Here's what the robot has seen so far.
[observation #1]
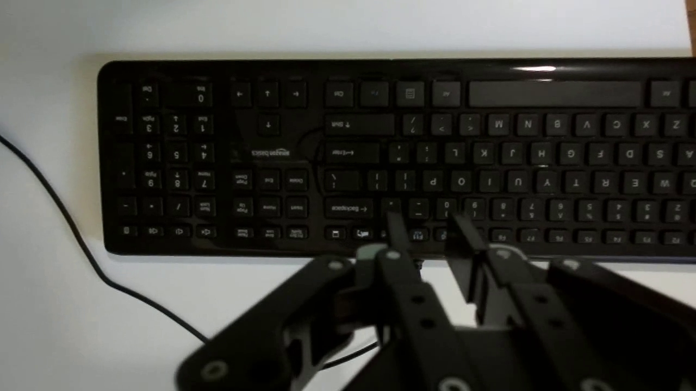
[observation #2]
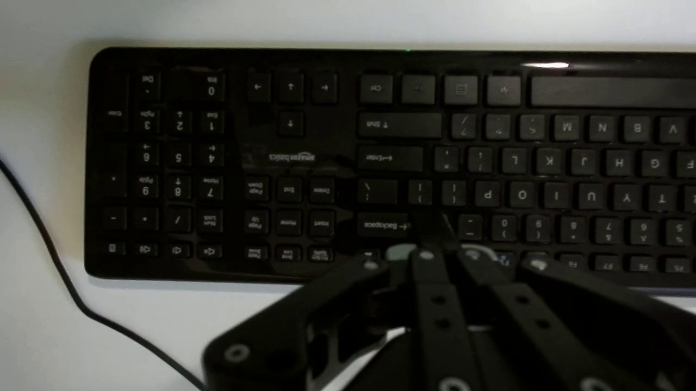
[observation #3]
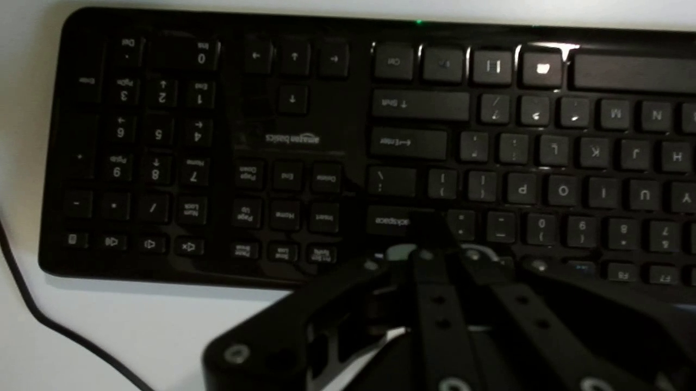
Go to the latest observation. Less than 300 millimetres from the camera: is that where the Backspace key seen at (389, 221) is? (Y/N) Y
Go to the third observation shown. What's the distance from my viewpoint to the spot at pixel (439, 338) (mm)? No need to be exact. approximately 83 millimetres
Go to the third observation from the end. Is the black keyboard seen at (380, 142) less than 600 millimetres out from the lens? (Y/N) Y
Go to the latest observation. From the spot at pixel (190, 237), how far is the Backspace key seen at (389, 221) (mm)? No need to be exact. approximately 97 millimetres
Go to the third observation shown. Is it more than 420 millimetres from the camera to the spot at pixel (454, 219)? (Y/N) N
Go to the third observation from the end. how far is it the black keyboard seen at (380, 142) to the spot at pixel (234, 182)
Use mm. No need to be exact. approximately 104 millimetres
